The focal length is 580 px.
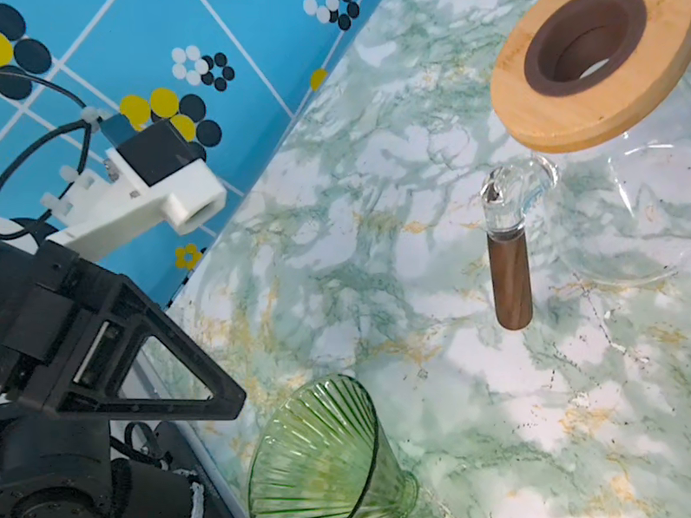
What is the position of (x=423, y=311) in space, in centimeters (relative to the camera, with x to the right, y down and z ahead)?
(6.0, 3.6, 42.8)

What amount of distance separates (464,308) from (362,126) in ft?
0.86

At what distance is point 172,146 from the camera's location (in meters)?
0.35

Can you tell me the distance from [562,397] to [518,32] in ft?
0.62

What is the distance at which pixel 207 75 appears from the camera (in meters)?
0.73

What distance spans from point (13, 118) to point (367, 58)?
0.34 m

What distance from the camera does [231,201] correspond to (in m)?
0.78

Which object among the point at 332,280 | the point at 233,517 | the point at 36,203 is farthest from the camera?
the point at 36,203

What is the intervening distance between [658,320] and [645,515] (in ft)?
0.34

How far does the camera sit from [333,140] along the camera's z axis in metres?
0.63

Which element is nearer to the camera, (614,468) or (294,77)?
(614,468)

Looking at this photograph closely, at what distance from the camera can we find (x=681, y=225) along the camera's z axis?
12.46 inches

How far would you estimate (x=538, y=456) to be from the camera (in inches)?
12.16

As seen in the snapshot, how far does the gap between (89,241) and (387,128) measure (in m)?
0.31

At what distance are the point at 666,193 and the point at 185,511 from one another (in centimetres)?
40.9

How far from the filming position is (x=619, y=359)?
0.30 metres

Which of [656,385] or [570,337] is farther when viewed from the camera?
[570,337]

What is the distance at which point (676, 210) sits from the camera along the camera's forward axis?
1.062 feet

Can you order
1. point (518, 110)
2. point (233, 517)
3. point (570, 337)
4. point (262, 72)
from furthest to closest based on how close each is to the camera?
point (262, 72)
point (233, 517)
point (570, 337)
point (518, 110)

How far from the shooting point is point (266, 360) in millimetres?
528

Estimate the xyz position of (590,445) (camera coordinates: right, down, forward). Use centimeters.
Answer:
(13.5, 9.6, 29.1)

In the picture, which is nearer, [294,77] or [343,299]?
[343,299]

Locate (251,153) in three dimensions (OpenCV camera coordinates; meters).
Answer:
(-0.103, -0.116, 0.778)
